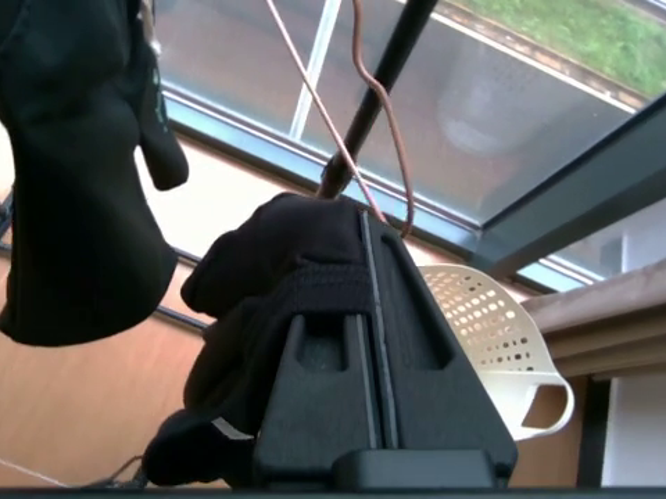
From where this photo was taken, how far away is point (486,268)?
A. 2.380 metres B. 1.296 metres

B

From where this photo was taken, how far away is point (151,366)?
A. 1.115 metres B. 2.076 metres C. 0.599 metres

A

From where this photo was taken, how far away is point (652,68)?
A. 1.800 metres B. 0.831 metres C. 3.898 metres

B

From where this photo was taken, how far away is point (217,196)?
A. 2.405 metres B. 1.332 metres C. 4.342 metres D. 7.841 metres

B

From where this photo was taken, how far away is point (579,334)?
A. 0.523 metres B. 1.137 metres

B

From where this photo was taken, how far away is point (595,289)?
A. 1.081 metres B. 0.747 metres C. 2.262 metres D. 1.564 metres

A

